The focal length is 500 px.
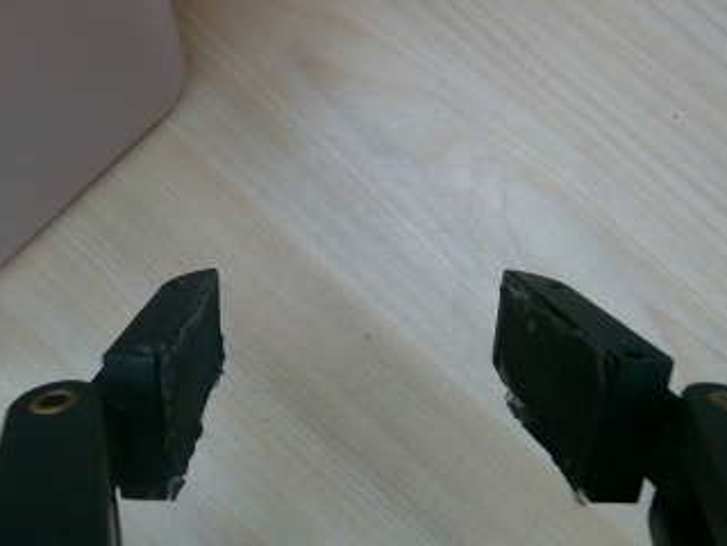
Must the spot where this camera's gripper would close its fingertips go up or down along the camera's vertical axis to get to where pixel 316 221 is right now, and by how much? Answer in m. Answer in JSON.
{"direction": "up", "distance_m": 0.024}

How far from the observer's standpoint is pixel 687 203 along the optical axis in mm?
200

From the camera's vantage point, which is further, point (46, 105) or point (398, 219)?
point (398, 219)

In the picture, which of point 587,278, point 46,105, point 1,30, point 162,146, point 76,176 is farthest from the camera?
point 587,278

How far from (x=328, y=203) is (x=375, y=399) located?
6.9cm

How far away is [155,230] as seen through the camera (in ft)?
0.533

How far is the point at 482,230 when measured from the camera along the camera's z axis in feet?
0.602

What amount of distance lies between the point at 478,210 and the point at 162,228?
0.368ft

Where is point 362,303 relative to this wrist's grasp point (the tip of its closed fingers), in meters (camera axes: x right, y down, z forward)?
(0.002, 0.004, 0.059)

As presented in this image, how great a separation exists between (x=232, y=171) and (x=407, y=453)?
0.373ft

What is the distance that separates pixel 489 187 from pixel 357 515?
0.123 m

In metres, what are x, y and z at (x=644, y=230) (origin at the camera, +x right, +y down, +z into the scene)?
(0.104, -0.016, 0.195)

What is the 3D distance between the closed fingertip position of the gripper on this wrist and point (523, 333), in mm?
37

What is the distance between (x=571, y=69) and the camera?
0.655ft

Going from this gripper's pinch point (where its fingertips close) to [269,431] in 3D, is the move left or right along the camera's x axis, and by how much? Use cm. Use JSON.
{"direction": "left", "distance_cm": 2.9}

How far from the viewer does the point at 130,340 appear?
6.8cm

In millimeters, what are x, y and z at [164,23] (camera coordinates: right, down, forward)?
(-56, -71, 135)

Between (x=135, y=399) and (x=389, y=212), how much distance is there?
127 mm

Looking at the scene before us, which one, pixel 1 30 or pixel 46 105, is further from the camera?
pixel 46 105

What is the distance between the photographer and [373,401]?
0.552ft

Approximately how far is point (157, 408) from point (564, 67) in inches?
7.75

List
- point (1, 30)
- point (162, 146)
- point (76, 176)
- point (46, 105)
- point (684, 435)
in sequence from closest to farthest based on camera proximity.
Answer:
point (684, 435) → point (1, 30) → point (46, 105) → point (76, 176) → point (162, 146)

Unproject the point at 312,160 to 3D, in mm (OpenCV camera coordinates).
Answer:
(-19, -40, 176)

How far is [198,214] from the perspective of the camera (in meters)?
0.166

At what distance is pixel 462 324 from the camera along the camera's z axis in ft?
0.582

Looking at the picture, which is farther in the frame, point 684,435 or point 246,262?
point 246,262

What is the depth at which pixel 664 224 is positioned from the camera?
19.7 cm
